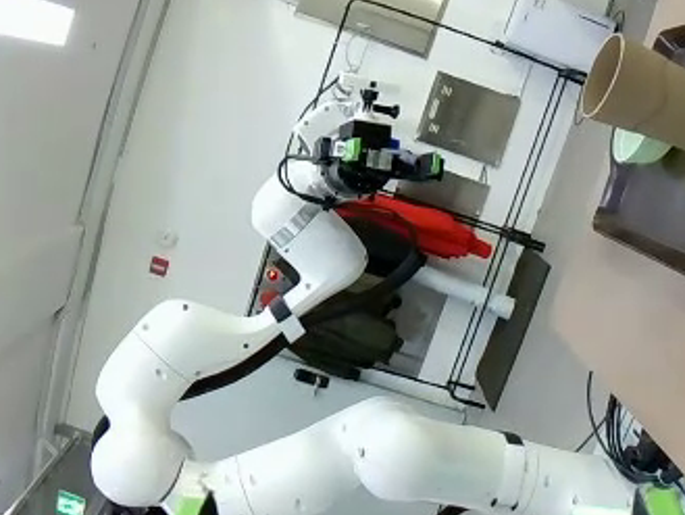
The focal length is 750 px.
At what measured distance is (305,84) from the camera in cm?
423.9

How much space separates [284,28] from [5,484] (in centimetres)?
299.3

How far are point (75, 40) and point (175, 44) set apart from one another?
1.063 metres

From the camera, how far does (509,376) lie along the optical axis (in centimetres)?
393.1

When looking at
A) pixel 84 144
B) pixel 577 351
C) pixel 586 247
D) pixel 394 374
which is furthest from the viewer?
pixel 394 374

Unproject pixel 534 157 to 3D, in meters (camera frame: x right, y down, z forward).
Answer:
(1.114, -0.593, 4.308)

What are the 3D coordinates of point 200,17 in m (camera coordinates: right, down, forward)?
(-0.827, -1.378, 4.171)

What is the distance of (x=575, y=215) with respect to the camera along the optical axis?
12.175 ft

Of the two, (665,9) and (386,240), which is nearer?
(665,9)

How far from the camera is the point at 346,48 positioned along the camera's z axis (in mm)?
4207

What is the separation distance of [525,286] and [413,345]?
75.8cm

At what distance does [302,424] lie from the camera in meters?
4.452

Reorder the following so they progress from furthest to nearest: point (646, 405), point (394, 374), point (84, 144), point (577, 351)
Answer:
point (394, 374), point (84, 144), point (577, 351), point (646, 405)

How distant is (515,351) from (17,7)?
2.942 metres

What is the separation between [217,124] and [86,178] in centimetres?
82.5

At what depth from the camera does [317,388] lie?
4418 millimetres

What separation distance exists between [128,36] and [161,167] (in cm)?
83.0

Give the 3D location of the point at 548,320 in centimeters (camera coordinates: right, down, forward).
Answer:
(101.1, 30.4, 361.1)

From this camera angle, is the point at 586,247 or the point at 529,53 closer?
the point at 586,247

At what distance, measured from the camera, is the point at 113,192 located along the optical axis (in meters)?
4.335

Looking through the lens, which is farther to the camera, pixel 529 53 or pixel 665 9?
pixel 529 53

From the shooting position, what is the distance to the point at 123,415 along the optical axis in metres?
1.078

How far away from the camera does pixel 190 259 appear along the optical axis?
439.9cm
